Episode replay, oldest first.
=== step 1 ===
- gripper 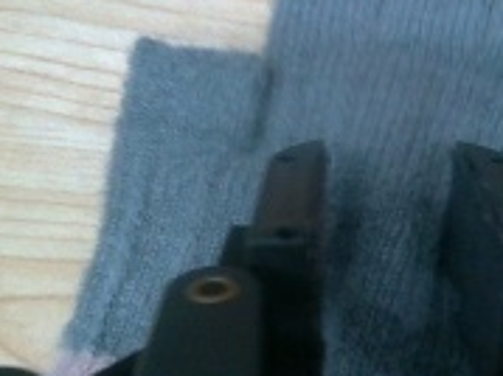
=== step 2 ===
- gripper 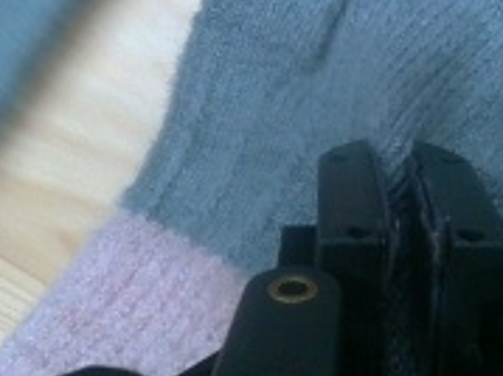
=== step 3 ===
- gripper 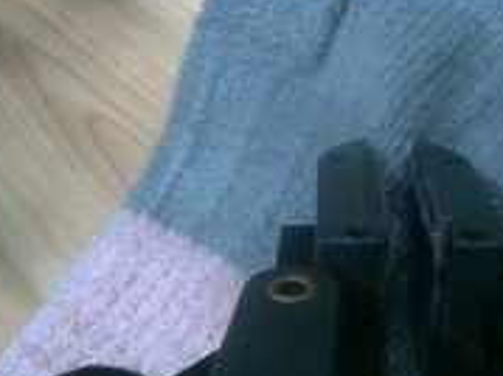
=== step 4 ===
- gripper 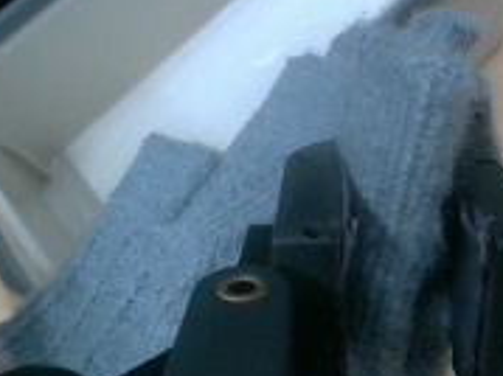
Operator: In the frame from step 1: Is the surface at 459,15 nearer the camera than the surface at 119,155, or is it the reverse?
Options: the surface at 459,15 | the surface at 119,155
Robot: the surface at 459,15
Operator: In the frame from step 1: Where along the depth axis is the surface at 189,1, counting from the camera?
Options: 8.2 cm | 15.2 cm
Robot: 15.2 cm
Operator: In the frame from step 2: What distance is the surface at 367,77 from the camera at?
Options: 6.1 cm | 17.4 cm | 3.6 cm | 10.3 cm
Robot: 10.3 cm
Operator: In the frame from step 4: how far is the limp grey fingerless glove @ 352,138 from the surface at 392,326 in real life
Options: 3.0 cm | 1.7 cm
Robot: 3.0 cm
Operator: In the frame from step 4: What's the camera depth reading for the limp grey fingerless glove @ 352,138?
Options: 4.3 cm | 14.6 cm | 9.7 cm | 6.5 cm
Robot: 9.7 cm
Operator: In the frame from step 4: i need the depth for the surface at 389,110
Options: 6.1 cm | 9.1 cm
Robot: 9.1 cm
